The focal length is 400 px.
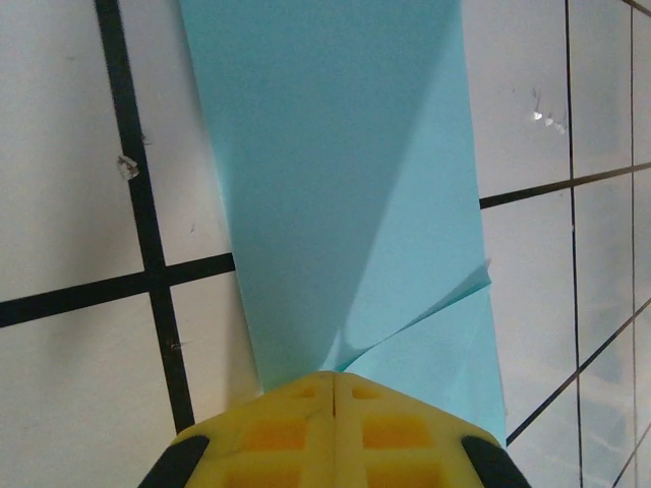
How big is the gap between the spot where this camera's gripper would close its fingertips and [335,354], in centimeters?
1.3

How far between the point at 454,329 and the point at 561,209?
9.8 centimetres

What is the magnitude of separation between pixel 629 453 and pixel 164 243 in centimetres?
34.8

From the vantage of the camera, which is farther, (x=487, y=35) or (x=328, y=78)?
(x=487, y=35)

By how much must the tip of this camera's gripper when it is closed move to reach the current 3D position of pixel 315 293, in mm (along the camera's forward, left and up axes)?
(6, 3, 23)

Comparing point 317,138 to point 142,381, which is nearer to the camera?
point 142,381

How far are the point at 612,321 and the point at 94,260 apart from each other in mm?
284

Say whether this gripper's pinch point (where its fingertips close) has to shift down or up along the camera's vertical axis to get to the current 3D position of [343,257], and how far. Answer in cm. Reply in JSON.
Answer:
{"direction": "up", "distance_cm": 3.1}

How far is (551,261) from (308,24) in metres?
0.154

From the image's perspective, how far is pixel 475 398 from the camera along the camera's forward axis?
0.488ft

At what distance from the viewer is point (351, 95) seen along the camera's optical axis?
104 millimetres

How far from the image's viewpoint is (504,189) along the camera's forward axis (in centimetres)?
15.5

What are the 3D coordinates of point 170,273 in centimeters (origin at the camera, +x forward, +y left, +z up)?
(7.7, 3.0, -0.5)

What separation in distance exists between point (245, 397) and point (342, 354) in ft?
0.094

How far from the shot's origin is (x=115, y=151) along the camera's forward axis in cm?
7.0

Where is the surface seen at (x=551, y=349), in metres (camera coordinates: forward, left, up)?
(0.190, -0.109, -0.049)

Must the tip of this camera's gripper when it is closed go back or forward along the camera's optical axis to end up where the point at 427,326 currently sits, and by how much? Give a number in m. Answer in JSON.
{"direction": "forward", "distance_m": 0.035}

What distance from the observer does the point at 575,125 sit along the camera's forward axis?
197mm

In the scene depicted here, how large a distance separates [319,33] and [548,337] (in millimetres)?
169

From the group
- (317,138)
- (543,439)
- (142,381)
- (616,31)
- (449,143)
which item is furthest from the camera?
(616,31)

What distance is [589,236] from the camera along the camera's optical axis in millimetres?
215

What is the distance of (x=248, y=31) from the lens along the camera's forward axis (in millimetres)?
85

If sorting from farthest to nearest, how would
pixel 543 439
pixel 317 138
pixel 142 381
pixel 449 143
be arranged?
pixel 543 439 → pixel 449 143 → pixel 317 138 → pixel 142 381

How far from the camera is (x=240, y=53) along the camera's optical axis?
8.4 centimetres

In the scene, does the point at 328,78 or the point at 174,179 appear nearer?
the point at 174,179

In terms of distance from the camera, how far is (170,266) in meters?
0.077

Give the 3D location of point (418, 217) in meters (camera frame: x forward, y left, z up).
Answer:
(0.123, -0.029, 0.009)
